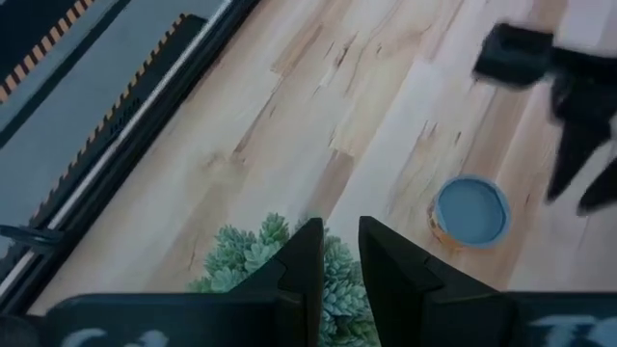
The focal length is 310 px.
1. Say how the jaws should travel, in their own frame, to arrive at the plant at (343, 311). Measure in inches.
right 0.4 in / down 3.3 in / forward 2.0 in
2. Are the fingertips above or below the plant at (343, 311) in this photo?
above
